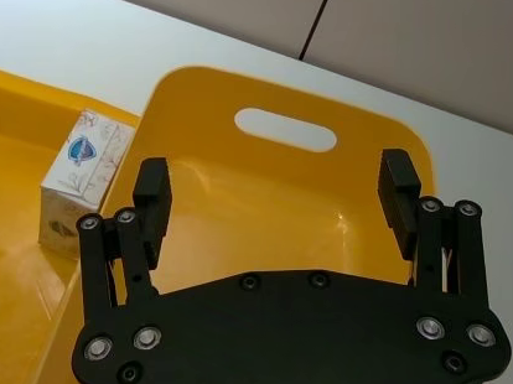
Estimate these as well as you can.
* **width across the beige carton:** 1.3 in
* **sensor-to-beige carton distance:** 11.0 in
